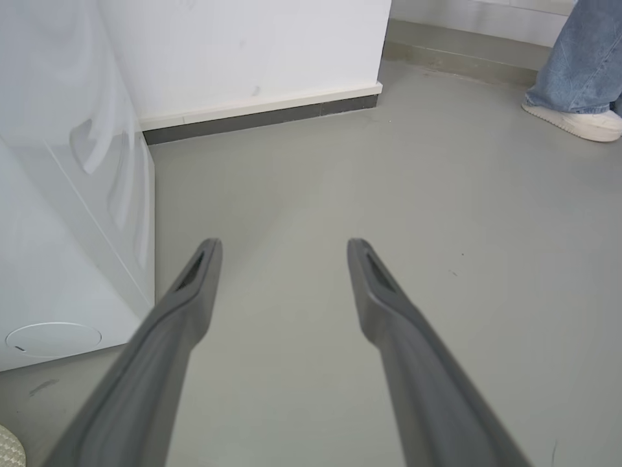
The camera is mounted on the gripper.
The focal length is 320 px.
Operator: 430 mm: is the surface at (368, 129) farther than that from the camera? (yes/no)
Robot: Yes
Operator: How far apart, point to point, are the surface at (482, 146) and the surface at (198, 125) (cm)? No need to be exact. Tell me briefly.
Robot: Taking depth into account, the surface at (482, 146) and the surface at (198, 125) are 79 cm apart.
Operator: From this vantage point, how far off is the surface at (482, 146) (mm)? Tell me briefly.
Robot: From the lens, the surface at (482, 146) is about 918 mm away.
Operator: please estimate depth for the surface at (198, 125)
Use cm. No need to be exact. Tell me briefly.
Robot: The estimated depth of the surface at (198, 125) from the camera is 90 cm.
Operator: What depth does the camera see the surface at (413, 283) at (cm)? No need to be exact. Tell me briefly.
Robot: The estimated depth of the surface at (413, 283) from the camera is 61 cm.
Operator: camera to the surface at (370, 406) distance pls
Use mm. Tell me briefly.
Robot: The distance between the lens and the surface at (370, 406) is 468 mm.
